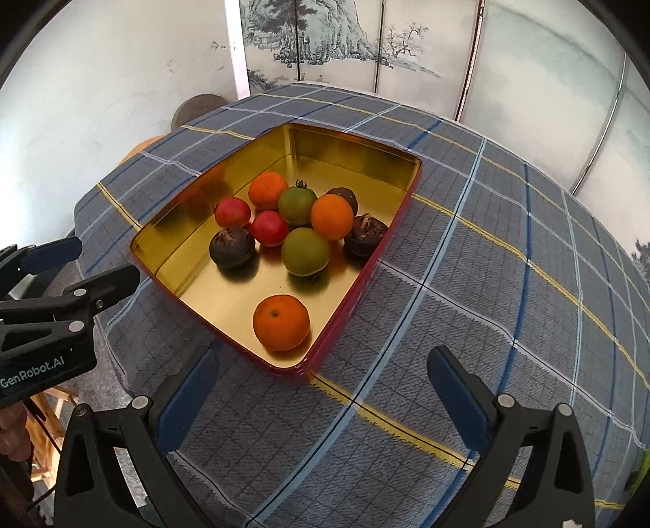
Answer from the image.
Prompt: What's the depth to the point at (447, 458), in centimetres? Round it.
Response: 12 centimetres

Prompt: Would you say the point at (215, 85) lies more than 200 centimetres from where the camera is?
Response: no

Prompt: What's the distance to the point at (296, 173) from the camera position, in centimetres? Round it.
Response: 28 centimetres

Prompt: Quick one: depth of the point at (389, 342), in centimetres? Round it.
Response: 17 centimetres

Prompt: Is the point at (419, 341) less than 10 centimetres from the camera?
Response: no

